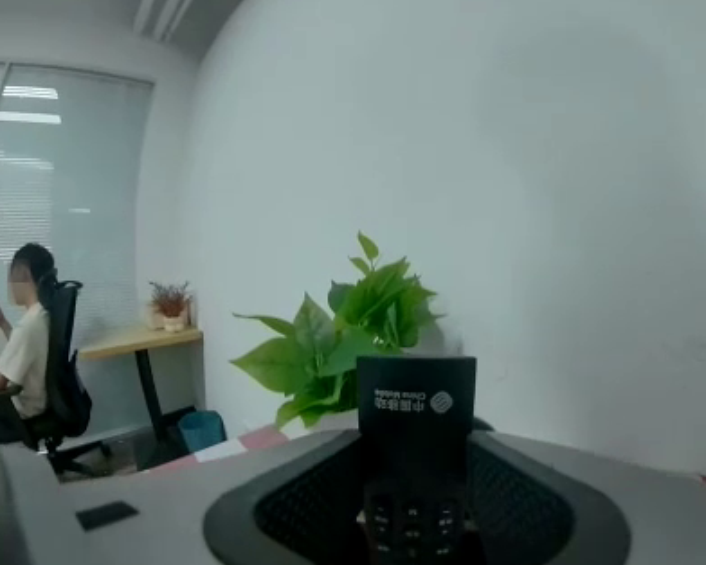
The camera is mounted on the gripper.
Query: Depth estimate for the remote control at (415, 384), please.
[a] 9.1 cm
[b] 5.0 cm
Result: [a]
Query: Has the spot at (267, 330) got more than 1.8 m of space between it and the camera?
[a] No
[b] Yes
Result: [a]
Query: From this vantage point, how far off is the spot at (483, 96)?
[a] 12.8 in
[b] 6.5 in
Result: [a]
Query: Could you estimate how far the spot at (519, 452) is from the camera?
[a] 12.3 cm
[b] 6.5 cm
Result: [b]
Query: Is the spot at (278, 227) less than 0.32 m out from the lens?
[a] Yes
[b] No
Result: [b]
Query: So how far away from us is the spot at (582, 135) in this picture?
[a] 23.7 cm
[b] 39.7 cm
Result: [a]
